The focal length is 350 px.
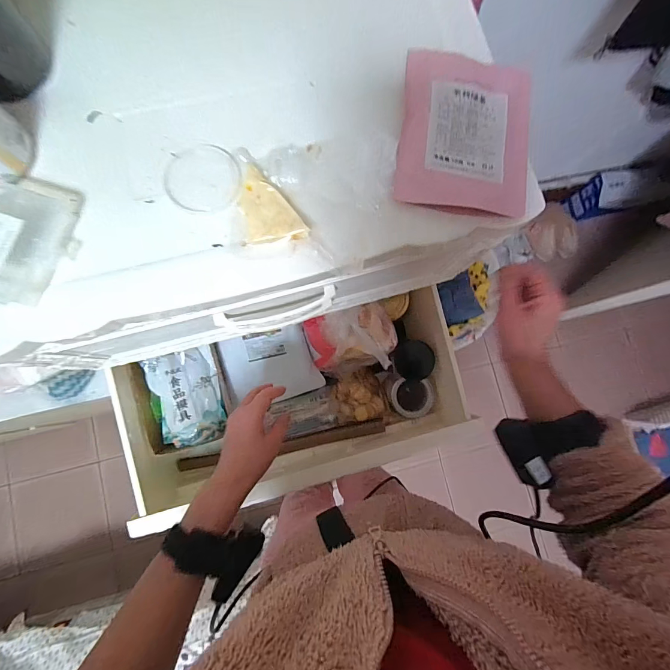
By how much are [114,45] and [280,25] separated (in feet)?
0.539

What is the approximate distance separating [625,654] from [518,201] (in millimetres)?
330

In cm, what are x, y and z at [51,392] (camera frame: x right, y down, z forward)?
(-46.9, 9.6, 58.1)

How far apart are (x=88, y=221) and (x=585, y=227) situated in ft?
5.254

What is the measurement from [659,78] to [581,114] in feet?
1.114

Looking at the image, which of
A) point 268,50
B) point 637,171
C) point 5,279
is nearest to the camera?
point 5,279

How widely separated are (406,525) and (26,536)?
58.49 inches

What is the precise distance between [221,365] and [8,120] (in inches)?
16.04

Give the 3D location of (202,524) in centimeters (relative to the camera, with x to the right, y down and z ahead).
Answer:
(-12.9, 18.5, 34.3)

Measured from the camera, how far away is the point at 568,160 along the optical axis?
117.4 centimetres

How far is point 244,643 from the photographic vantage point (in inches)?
8.55

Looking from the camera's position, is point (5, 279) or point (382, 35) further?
point (382, 35)

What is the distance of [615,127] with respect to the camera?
102.8 centimetres

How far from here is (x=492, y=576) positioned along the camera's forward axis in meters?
0.244

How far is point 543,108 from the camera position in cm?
109.7

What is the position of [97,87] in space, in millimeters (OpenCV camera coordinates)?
(-229, -238, 339)

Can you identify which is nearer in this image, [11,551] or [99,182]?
[99,182]

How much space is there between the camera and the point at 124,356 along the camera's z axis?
1.622 feet

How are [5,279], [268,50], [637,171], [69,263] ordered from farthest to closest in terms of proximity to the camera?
[637,171]
[268,50]
[69,263]
[5,279]

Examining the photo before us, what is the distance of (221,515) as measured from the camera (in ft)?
1.169

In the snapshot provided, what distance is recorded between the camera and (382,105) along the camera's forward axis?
35.4cm

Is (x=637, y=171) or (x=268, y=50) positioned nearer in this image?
(x=268, y=50)

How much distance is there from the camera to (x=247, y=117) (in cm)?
34.6
